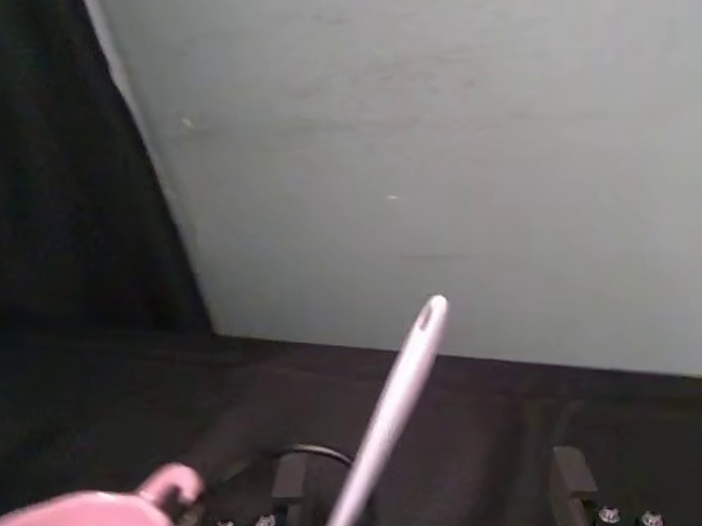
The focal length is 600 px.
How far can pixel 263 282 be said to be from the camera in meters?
1.021

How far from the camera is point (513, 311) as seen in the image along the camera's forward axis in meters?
0.825

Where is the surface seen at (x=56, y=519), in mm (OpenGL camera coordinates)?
(-168, -147, -355)

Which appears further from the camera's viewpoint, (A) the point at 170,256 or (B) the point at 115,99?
(A) the point at 170,256

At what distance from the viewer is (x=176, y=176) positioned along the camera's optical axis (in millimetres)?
1004

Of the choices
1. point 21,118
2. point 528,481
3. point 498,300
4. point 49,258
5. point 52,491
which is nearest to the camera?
point 528,481

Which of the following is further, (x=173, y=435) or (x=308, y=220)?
(x=308, y=220)

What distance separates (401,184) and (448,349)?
268 millimetres

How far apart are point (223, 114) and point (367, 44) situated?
26.6cm

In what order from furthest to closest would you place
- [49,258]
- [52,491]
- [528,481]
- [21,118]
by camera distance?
[49,258], [21,118], [52,491], [528,481]

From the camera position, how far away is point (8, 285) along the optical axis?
938mm

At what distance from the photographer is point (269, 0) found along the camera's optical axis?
0.779m

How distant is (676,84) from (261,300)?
71.2 cm

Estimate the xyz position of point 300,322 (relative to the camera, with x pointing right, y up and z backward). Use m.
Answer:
(-0.083, -0.100, -1.023)

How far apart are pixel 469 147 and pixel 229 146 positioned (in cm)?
37.9

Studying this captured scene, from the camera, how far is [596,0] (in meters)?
0.605

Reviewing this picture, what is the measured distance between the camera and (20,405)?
1.975ft

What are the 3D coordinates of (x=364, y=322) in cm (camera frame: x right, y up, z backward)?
(2.3, -9.4, -95.8)

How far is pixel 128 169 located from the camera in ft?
3.153

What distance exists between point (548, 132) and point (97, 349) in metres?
0.571

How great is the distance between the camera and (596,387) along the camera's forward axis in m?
0.425

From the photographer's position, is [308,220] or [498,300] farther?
[308,220]

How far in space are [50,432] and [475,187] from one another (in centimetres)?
53.9
